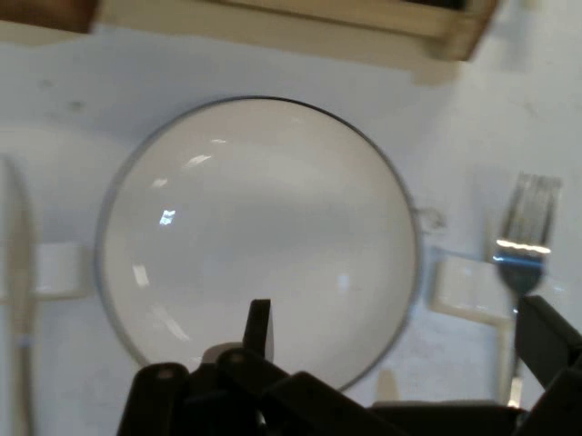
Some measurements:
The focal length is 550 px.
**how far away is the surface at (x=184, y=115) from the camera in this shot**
14.3 inches

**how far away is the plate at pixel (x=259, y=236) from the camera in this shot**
13.3 inches

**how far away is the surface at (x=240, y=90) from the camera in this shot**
14.7 inches

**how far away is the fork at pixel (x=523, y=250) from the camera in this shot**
12.7 inches

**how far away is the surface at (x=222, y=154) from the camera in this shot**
13.5 inches

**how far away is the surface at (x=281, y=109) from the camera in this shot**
13.3 inches

